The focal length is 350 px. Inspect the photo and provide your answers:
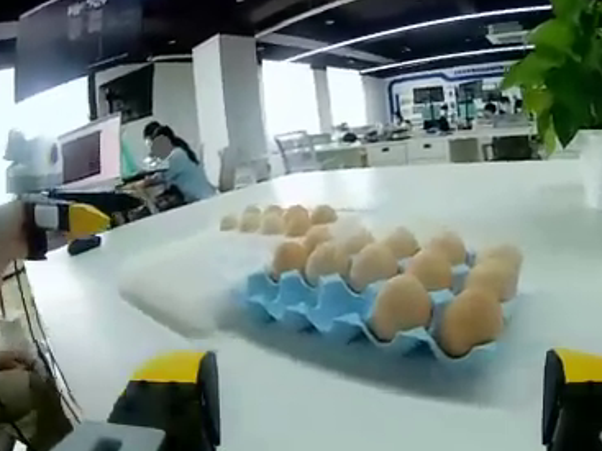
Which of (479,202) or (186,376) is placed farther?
(479,202)

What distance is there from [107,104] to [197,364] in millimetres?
2492

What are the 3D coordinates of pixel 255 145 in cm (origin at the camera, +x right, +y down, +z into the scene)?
(-67.6, -111.5, 478.2)

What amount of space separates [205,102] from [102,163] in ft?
12.551

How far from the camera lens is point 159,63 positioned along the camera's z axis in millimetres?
4580

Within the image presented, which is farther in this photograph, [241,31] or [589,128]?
[241,31]

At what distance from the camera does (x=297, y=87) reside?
17.849ft

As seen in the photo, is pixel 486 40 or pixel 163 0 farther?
pixel 486 40

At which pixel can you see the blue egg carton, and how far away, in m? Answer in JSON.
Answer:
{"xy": [327, 309], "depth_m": 0.268}

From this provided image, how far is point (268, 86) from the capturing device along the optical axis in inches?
208.80

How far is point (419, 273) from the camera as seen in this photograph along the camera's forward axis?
0.243 m

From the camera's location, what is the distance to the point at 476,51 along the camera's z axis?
459.4cm

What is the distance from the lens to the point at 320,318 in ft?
0.817

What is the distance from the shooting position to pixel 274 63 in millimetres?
5255

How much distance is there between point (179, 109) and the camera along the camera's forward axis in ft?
16.037

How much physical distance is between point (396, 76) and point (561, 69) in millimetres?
5633

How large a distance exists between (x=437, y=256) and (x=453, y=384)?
10.1 centimetres

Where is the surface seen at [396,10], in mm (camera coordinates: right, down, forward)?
(1181, -2963, 3946)
